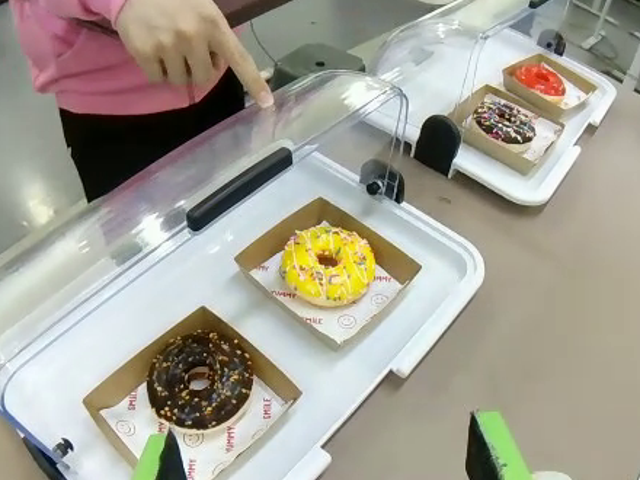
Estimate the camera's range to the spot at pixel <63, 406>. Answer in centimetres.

42.7

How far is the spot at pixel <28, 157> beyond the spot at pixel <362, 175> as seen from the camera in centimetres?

143.5

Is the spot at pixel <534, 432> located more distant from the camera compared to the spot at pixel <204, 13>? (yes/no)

Yes

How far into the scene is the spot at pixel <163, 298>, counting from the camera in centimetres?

51.4

